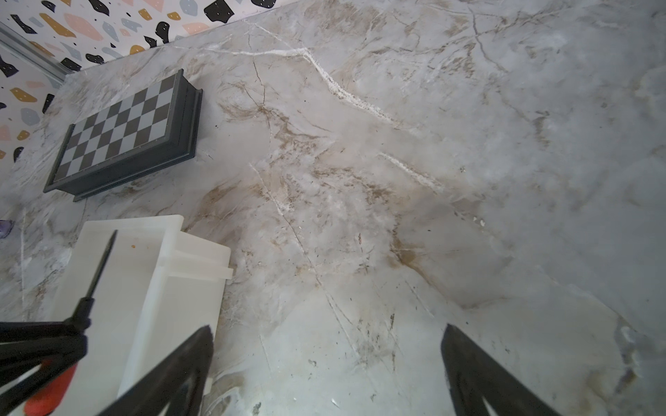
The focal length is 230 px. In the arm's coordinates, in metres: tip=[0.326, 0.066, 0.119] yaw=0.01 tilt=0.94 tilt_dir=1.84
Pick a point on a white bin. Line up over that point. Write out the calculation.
White bin: at (160, 288)
Going straight down, the gripper lands at: (368, 329)
Offset right in the image ≈ -0.134 m
Offset up in the image ≈ 0.026 m
Image right, in the arm's axes = (cos(yaw), sin(yaw)) = (cos(0.01), sin(0.01)) = (1.000, 0.010)
Image up, in the arm's axes = (-sin(yaw), cos(yaw)) = (-0.010, 1.000)
Move = offset right × image right + offset up × image up = -0.134 × (1.000, 0.010) + 0.026 × (-0.010, 1.000) = (-0.134, 0.025) m
Goal = tip + move = (0.326, 0.066) + (-0.134, 0.025) = (0.192, 0.091) m
Length of the move = √((-0.134)² + 0.025²) = 0.136 m
Lined up before moving (within 0.02 m)? 0.136 ≥ 0.02, so no
